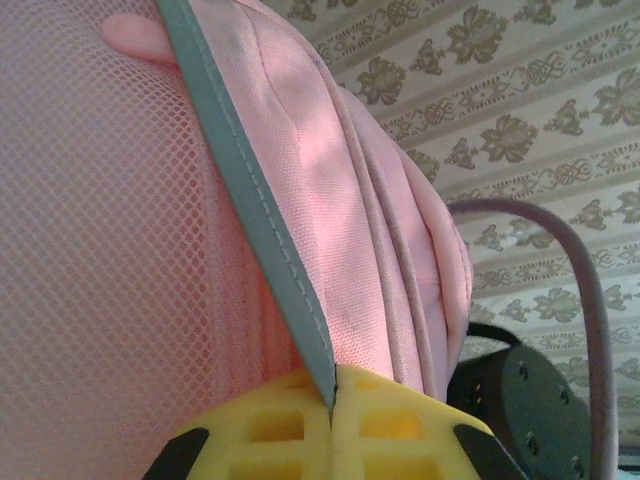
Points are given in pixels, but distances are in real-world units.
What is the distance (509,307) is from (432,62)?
407 mm

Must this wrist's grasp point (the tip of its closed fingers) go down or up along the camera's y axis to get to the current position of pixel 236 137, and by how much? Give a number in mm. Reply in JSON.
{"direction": "up", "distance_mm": 57}

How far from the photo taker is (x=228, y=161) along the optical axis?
8.6 cm

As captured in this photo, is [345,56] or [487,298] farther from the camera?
[487,298]

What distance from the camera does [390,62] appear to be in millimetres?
541

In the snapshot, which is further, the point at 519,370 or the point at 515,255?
the point at 515,255

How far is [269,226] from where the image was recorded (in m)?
0.083

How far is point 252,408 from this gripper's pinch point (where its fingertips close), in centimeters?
2.8

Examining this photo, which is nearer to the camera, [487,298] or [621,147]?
[621,147]

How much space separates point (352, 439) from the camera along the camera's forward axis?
0.060 metres

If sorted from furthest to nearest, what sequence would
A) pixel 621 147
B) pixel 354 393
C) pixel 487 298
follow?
pixel 487 298 → pixel 621 147 → pixel 354 393

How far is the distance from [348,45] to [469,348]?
551mm

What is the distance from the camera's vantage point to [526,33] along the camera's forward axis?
467 mm

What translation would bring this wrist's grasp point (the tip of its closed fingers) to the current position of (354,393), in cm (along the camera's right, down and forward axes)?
(0.4, -0.5, -1.9)

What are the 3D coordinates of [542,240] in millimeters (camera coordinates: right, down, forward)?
(325, 0, 575)

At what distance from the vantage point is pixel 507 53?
48.3cm

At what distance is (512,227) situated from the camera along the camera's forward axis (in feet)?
1.914

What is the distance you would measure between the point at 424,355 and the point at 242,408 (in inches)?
3.46

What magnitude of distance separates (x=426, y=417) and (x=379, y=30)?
1.844ft

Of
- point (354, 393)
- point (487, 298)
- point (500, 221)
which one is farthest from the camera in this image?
point (487, 298)

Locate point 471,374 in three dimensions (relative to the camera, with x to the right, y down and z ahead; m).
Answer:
(0.060, 0.054, 0.156)

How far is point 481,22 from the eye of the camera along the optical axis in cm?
47.9

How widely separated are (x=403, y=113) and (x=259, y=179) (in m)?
0.527

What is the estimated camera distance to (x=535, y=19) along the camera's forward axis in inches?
18.02

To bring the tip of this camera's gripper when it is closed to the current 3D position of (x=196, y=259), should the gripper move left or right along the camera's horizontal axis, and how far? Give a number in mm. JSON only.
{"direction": "left", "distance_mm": 32}

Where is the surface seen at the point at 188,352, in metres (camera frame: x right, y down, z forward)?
(-0.032, 0.027, 0.093)

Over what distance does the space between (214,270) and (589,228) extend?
1.976ft
